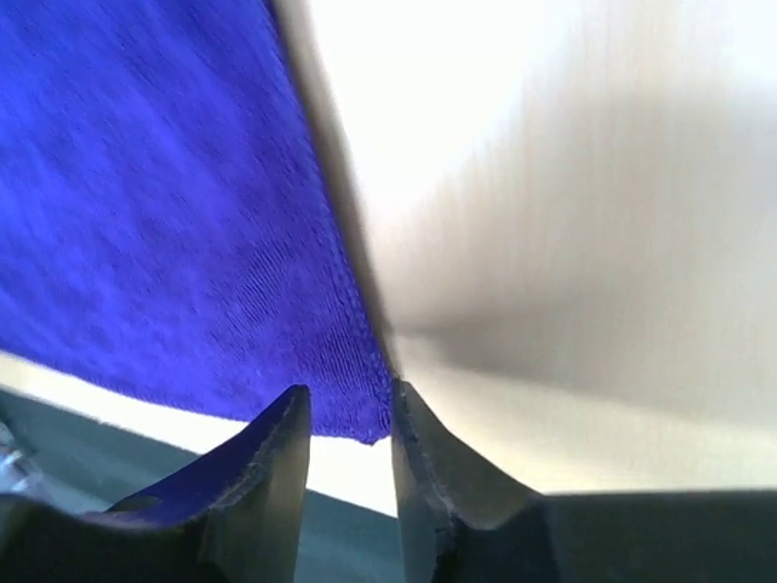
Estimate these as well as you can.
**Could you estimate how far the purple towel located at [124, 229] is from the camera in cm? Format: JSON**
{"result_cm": 18.1}

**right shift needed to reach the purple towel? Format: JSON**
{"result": false}

